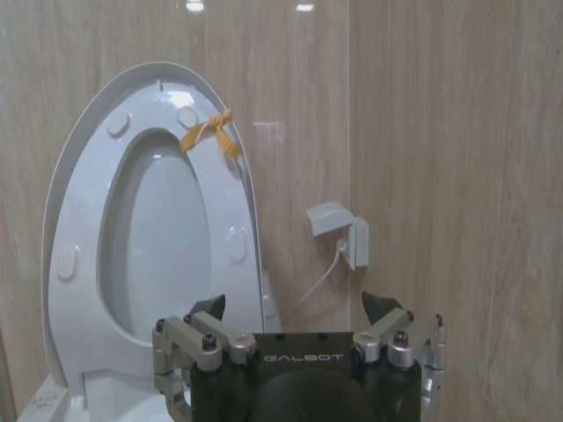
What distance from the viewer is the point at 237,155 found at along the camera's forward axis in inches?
20.07

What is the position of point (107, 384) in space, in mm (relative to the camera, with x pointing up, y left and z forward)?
(-248, 340, 538)

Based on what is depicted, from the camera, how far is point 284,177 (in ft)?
2.798

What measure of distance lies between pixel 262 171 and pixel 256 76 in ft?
0.671

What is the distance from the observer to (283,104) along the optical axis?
2.723ft

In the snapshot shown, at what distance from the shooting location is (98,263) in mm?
508

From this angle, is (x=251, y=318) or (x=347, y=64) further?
(x=347, y=64)

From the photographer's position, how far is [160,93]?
55.9 centimetres

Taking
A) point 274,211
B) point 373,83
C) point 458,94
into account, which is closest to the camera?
point 458,94

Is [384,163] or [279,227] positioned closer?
[384,163]

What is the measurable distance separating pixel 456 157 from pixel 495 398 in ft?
0.781

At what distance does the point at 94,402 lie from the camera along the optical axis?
0.539 metres

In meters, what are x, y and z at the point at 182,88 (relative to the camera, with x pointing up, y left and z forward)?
(0.189, 0.205, 0.569)

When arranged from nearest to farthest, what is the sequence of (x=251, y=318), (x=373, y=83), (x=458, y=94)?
1. (x=458, y=94)
2. (x=251, y=318)
3. (x=373, y=83)

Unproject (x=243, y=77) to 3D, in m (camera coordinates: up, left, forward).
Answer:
(0.292, 0.118, 0.812)

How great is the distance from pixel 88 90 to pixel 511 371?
39.09 inches

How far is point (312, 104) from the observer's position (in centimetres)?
83.7

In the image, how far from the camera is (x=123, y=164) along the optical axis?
0.536m

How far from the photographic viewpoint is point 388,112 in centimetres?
60.2

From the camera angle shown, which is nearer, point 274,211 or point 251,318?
point 251,318

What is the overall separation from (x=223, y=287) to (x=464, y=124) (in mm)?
418

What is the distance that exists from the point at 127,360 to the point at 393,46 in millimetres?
687

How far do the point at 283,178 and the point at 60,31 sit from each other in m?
0.668
